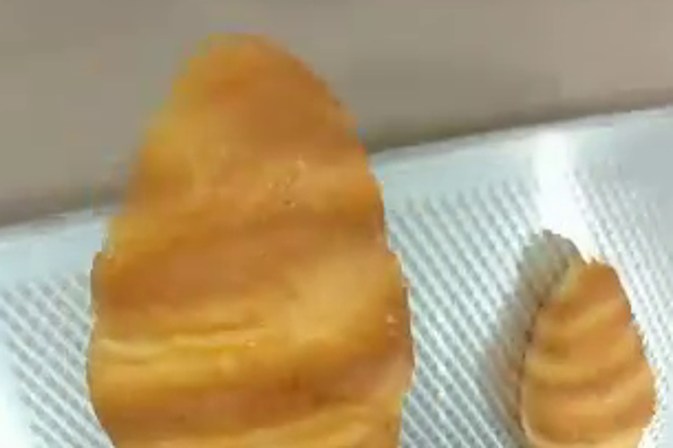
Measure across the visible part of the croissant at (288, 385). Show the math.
Physical size ≈ 4.7 cm
Edges: (90, 375), (407, 392)
Size in pixels = sqrt((407 - 90)^2 + (392 - 375)^2) = 317 px
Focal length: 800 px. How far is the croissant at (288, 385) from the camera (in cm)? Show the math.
Distance from the camera = focal length * physical size / size in pixels = 800 * 4.7 / 317 = 11.9 cm
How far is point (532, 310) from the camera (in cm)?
38.1
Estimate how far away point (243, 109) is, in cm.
10.9
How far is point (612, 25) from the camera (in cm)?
33.8
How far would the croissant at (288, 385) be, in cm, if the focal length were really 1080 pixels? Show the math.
Distance from the camera = focal length * physical size / size in pixels = 1080 * 4.7 / 317 = 16.0 cm
